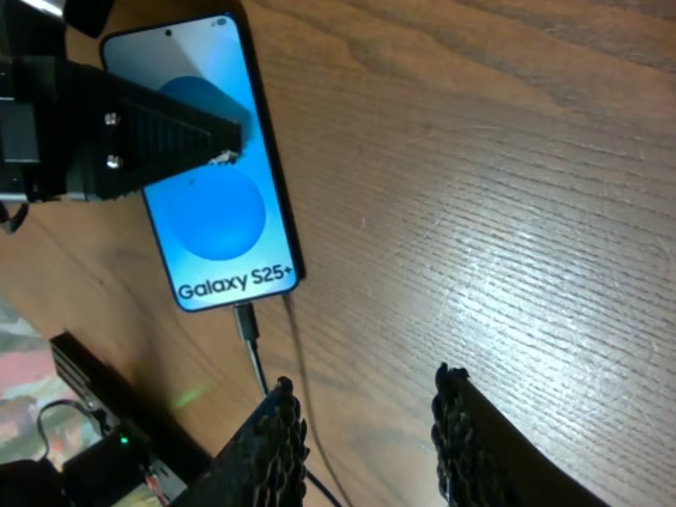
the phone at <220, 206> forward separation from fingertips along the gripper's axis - 17.9cm
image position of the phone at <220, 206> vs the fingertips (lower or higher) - higher
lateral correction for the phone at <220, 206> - left
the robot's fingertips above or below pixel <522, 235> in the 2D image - below
